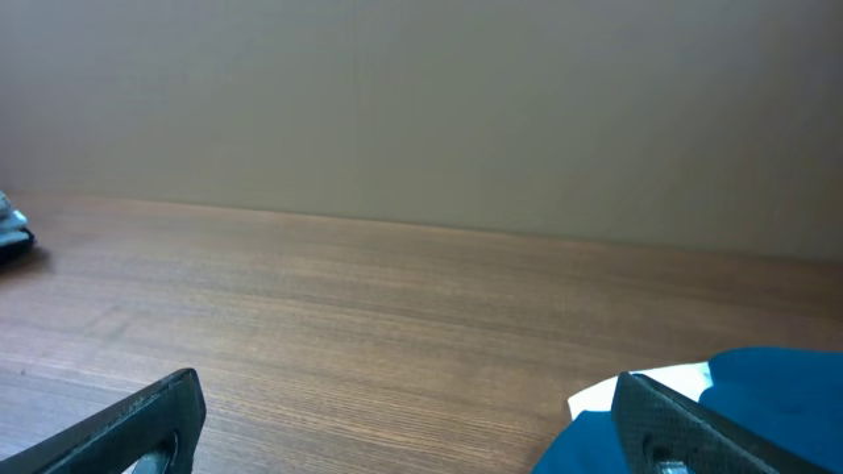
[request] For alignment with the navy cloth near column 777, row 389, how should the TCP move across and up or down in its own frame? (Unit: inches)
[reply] right 10.4 in and down 6.4 in
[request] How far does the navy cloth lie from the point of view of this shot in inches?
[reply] 12.3 in
